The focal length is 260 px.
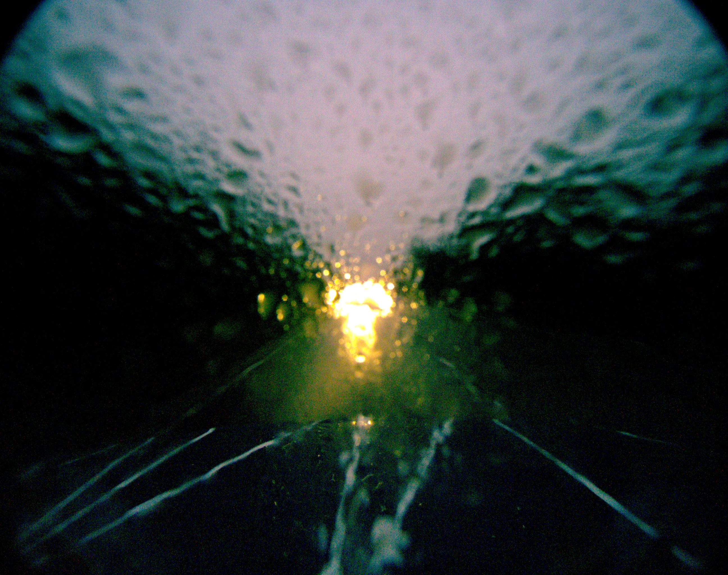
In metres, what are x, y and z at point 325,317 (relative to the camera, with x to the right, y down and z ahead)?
(-2.30, 1.56, 14.71)

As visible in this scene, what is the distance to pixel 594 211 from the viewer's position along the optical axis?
11901 mm

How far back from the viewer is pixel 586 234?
465 inches

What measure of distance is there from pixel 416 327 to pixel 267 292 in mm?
19309

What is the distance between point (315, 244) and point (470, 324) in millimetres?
61050

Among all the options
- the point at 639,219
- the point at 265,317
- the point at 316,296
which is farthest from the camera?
the point at 316,296

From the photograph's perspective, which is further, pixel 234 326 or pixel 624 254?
pixel 234 326

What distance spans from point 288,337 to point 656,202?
14.8 meters

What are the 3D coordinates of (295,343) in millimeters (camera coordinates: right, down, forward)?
(-2148, 1644, 7904)

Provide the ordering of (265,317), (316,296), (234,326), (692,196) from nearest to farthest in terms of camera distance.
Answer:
(692,196), (234,326), (265,317), (316,296)

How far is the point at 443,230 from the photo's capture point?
33648 mm

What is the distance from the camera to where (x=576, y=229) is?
13.3m

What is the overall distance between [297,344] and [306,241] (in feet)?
205

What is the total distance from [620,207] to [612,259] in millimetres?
3078

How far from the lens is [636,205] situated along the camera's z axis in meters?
10.2

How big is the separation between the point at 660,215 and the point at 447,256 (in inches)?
923

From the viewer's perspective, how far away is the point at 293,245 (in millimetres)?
62178

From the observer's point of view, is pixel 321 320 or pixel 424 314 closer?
pixel 321 320

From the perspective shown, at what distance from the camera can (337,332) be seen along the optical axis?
31.1 feet

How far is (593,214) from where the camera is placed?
13186mm

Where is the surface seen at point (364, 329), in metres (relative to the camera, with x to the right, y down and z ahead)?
(-0.04, 1.30, 8.55)

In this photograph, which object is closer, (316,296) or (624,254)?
(624,254)

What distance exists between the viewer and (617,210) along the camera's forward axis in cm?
1079
